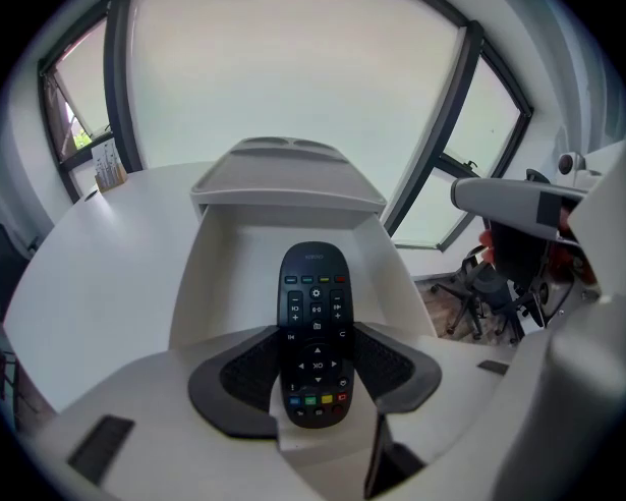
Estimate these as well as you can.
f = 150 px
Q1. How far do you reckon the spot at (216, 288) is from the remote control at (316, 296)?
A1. Approx. 101 mm

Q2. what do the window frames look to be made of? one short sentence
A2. They look like dark painted metal.

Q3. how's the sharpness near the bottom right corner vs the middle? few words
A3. blurry corner, sharper middle

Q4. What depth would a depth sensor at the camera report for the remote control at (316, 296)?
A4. Approx. 95 mm

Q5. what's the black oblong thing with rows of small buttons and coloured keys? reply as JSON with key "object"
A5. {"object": "remote control"}

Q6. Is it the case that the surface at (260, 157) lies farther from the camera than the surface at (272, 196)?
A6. Yes

